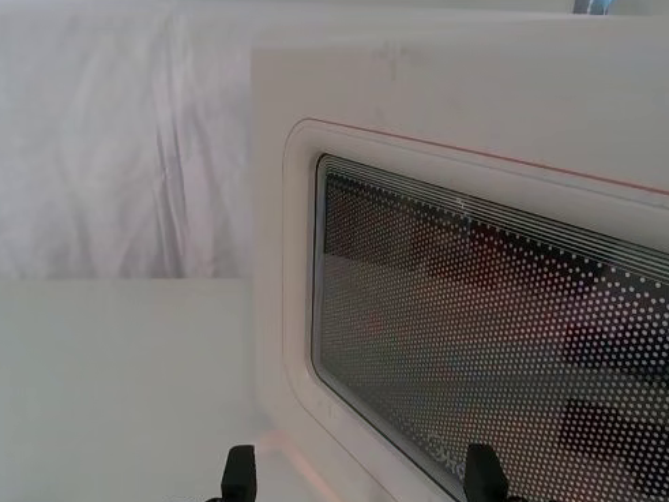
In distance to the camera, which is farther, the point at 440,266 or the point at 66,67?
the point at 66,67

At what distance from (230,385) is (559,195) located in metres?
0.332

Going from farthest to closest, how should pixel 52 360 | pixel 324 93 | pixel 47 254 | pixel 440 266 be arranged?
1. pixel 47 254
2. pixel 52 360
3. pixel 324 93
4. pixel 440 266

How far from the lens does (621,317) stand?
6.11 inches

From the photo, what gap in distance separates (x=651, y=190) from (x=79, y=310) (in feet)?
1.759

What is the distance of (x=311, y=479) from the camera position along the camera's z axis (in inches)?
12.95

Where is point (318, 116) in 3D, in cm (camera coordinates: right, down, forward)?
(-0.7, -6.1, 25.0)

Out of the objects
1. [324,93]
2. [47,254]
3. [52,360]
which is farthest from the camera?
[47,254]

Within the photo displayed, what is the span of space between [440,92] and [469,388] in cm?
11.1

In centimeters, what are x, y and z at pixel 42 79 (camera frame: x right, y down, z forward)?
(-33.0, -19.3, 61.4)

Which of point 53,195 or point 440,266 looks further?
point 53,195

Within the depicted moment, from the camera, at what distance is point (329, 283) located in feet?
0.911

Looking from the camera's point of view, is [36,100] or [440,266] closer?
[440,266]

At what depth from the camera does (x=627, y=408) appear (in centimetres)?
15.8

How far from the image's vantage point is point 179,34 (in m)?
0.614

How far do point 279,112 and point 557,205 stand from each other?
6.35 inches

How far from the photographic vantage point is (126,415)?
0.387m

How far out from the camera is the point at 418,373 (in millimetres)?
232

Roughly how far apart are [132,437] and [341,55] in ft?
0.950

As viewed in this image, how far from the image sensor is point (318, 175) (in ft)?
0.871

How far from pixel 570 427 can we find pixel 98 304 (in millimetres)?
502

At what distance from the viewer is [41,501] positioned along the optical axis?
309 mm

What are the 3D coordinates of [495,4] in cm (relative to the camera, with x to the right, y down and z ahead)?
(25.7, -39.3, 88.0)
